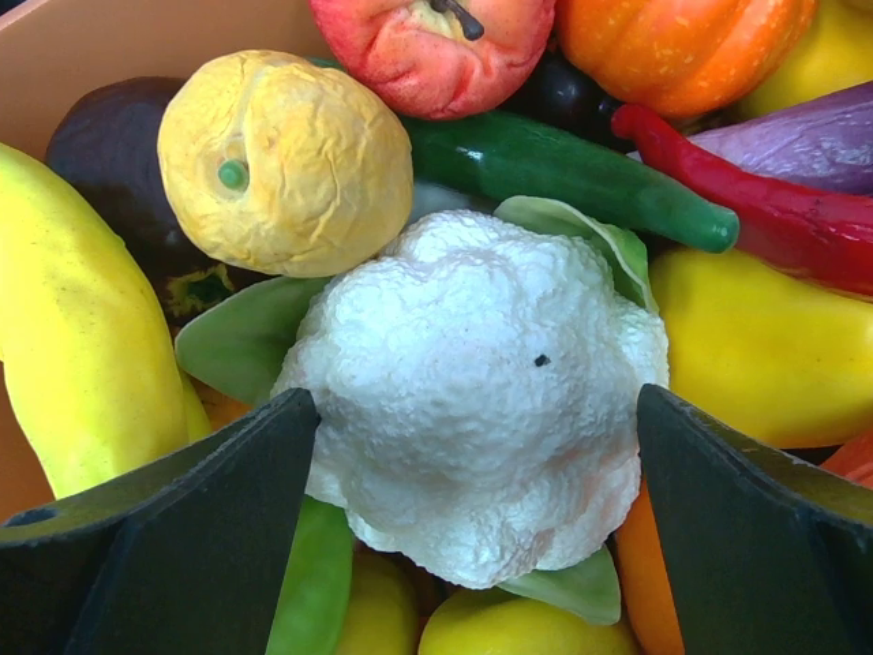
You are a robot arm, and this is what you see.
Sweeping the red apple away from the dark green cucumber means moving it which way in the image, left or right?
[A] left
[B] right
[A]
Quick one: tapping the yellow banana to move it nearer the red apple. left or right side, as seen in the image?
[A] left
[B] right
[A]
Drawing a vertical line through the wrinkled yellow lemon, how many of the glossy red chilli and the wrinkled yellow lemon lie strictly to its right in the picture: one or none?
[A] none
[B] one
[B]
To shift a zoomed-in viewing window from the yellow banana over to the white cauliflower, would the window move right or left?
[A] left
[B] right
[B]
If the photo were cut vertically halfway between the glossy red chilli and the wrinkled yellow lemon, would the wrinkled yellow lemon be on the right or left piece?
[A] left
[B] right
[A]
